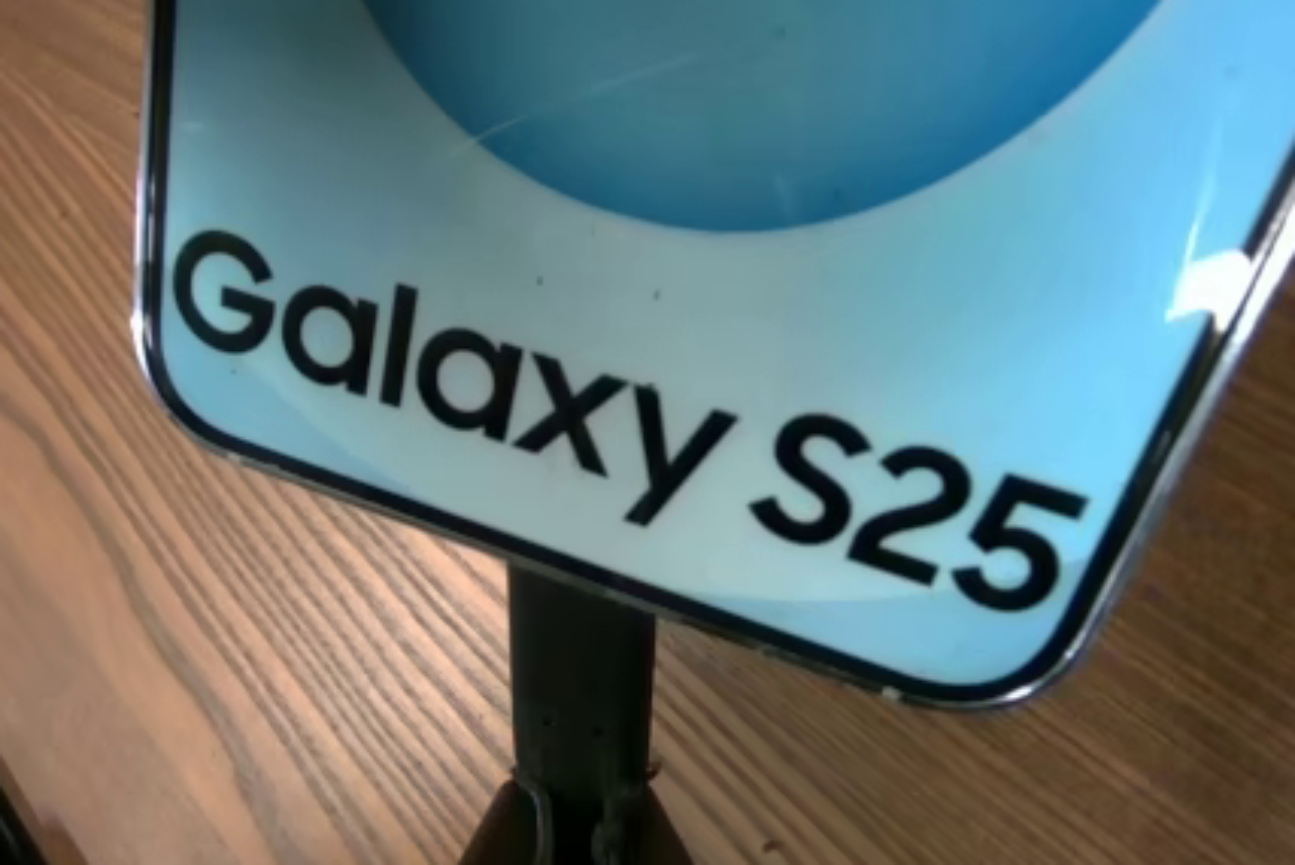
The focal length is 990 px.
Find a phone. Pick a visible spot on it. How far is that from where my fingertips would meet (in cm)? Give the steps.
Where the fingertips would meet: at (580, 826), depth ≈ 9.5 cm
Phone: at (717, 250), depth ≈ 5.9 cm
Forward = object depth - fingertip depth = 5.9 - 9.5 = -3.6 cm
Right of the fingertips ≈ 0.8 cm
Down from the fingertips ≈ -4.8 cm
Straight-line distance = √(forward² + right² + down²) = √((-3.6)² + 0.8² + (-4.8)²) = 6.1 cm
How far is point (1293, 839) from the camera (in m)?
0.154
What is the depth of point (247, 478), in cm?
29.6
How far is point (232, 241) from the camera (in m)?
0.069
